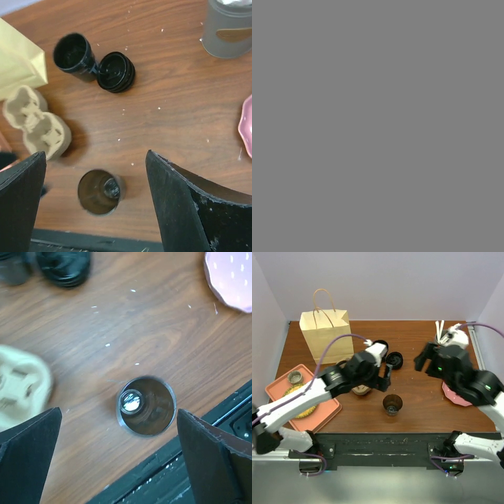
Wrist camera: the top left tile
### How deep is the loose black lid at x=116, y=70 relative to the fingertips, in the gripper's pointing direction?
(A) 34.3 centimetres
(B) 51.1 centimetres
A

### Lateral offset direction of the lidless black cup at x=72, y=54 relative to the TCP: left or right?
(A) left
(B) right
A

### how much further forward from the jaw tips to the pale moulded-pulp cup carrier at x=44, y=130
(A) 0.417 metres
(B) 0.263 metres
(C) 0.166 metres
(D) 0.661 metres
B

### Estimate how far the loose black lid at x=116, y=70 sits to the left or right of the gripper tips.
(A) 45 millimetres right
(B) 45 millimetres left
A

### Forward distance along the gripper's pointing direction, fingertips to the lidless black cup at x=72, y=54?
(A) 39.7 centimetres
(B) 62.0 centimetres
A

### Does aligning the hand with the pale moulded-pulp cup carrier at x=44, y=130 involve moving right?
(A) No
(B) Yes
A

